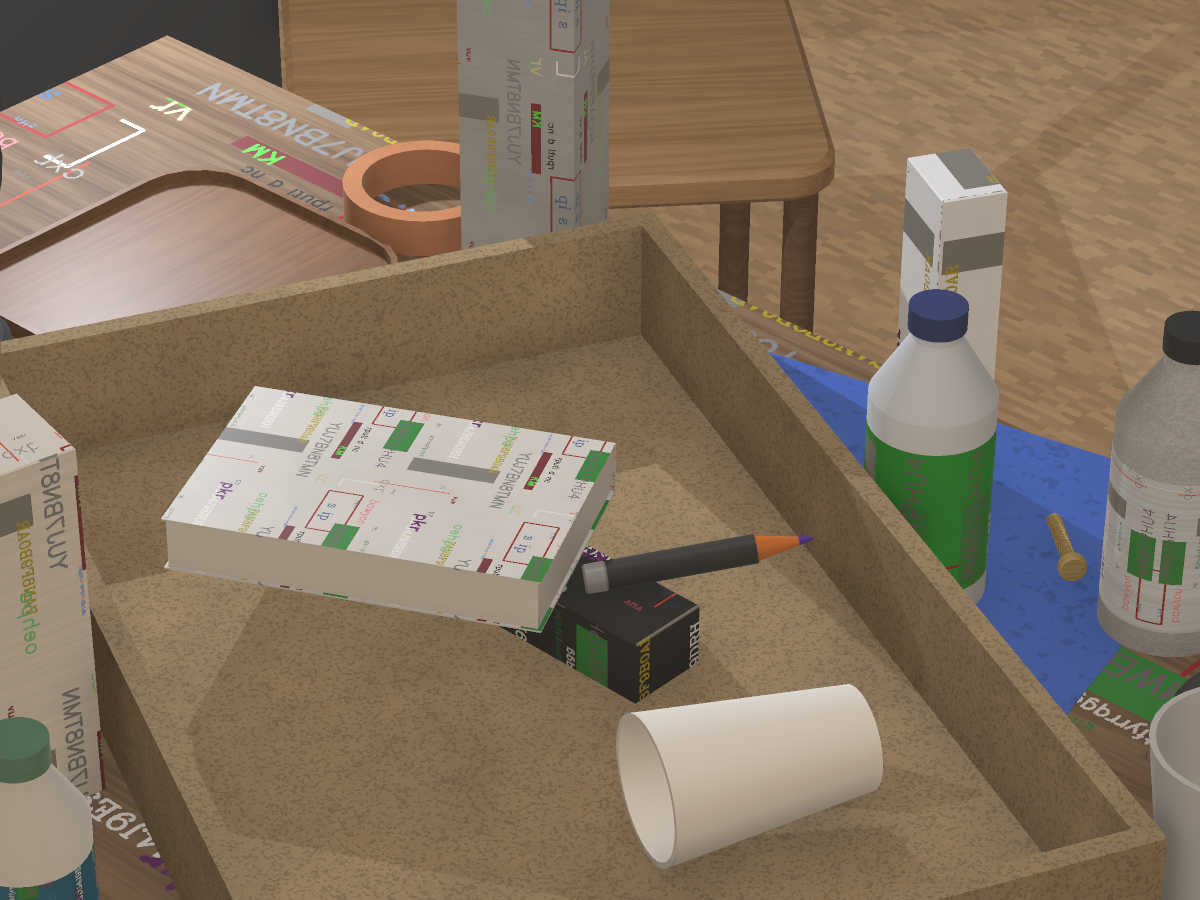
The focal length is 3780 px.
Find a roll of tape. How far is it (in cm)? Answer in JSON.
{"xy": [399, 173], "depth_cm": 231.9}
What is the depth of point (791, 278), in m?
3.09
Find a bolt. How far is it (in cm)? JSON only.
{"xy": [1069, 559], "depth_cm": 197.0}
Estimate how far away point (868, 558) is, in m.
1.92
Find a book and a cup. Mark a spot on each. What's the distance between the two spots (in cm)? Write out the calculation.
Book: pixel (392, 508), depth ≈ 190.6 cm
Cup: pixel (742, 767), depth ≈ 174.7 cm
Offset across the image ≈ 20.7 cm
Depth offset = 190.6 - 174.7 = 15.9 cm
Straight-line distance = √(offset across the image² + depth offset²) = √(20.7² + 15.9²) = 26.1 cm
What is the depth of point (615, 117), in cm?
310.2
